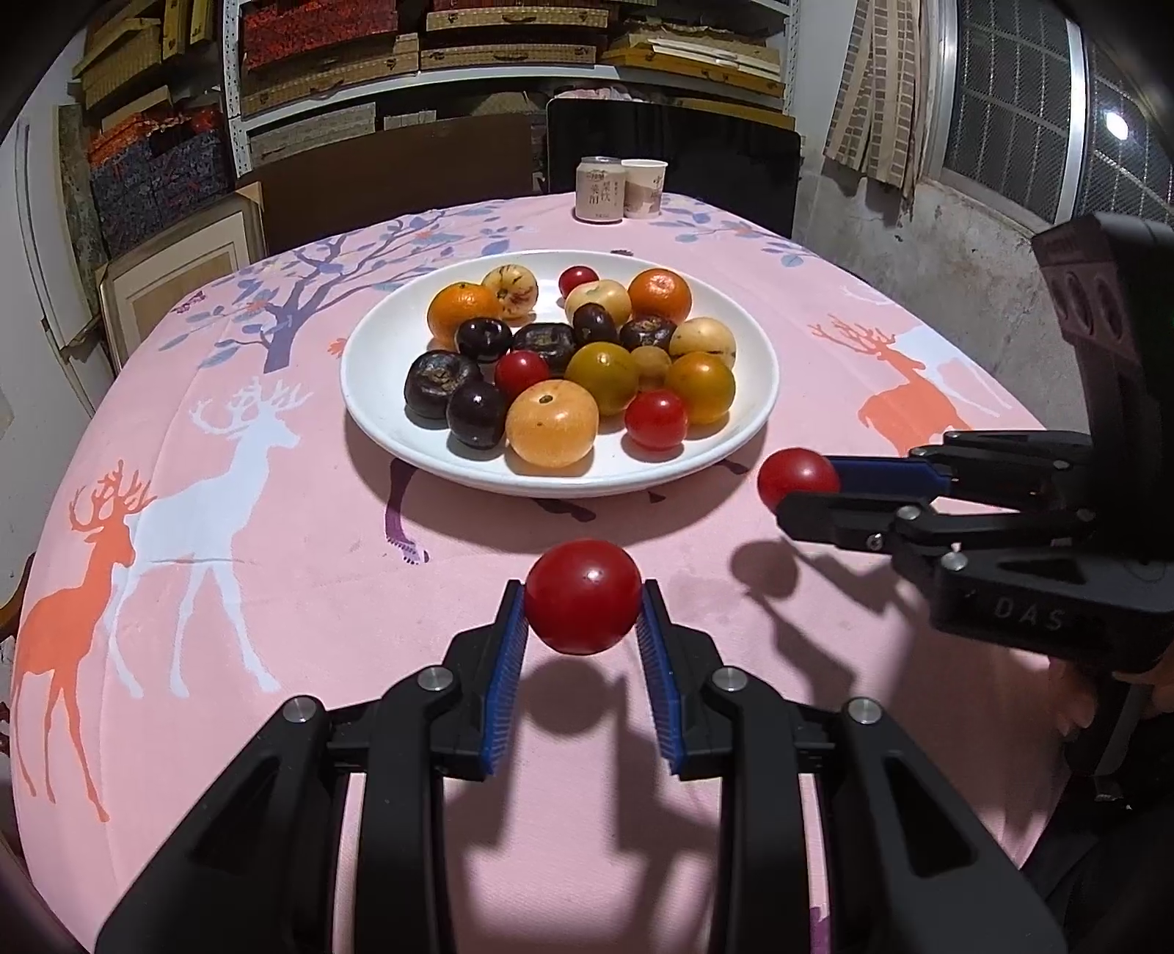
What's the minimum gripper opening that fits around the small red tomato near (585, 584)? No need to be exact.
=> about 1 inch
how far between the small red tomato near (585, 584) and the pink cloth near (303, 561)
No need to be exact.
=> about 6 inches
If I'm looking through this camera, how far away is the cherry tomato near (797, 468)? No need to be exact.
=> about 6 inches
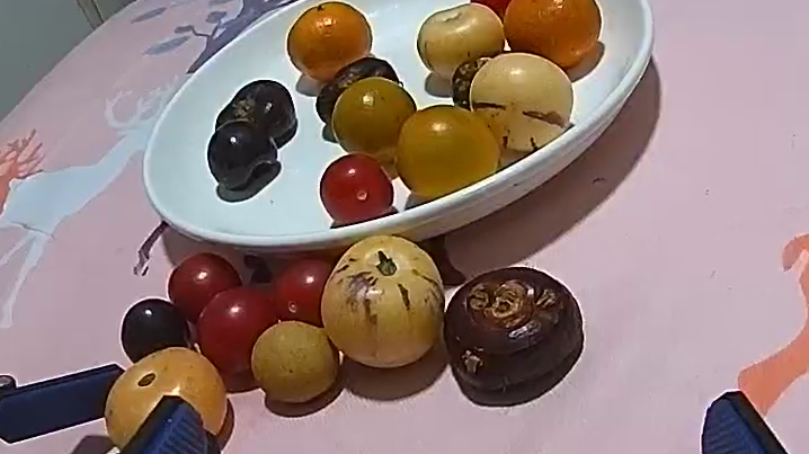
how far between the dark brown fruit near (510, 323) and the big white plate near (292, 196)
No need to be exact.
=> about 6 inches
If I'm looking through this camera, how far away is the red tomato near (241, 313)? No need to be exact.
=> about 9 inches
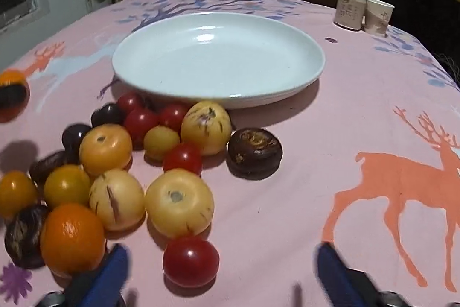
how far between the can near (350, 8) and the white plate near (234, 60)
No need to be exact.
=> about 14 inches
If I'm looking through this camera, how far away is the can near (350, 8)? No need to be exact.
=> about 17 inches
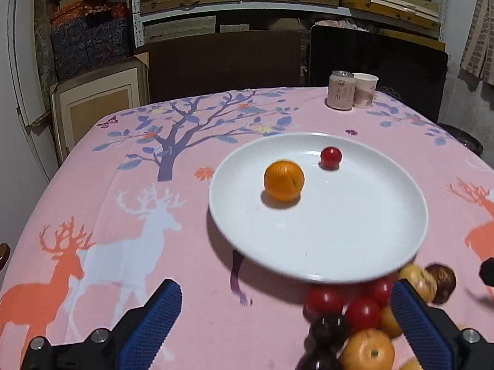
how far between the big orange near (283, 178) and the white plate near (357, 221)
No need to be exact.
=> about 4 inches
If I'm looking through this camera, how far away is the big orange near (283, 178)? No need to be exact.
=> about 11 inches
